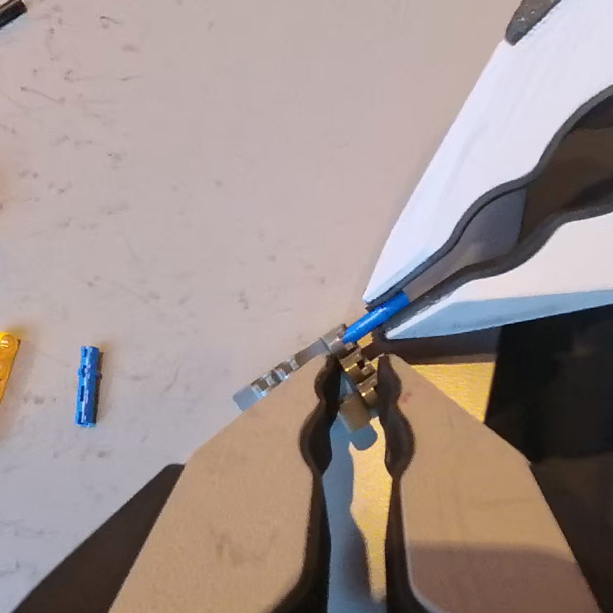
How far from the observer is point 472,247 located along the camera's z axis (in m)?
0.164

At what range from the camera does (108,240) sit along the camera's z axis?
19.4cm

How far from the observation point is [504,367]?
0.730 ft

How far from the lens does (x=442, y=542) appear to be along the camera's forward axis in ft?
0.238

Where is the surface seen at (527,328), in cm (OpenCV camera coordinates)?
(9.4, 1.2, 21.8)

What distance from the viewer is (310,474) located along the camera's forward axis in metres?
0.089

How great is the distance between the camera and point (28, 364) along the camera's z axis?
0.593ft

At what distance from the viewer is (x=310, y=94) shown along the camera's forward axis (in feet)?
0.658

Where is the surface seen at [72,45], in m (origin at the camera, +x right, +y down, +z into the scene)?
(-0.083, -0.090, 0.233)

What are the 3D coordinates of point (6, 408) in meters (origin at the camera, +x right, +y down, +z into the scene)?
(-0.092, 0.035, 0.176)

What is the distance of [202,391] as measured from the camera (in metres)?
0.164

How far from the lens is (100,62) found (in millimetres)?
227
